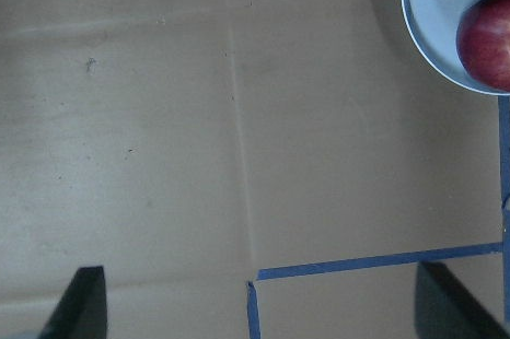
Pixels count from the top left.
Gripper direction (vertical, image) to get away from the plate at [432, 10]: down.
In image terms, to be aligned with the gripper, the plate at [432, 10] must travel to the left.
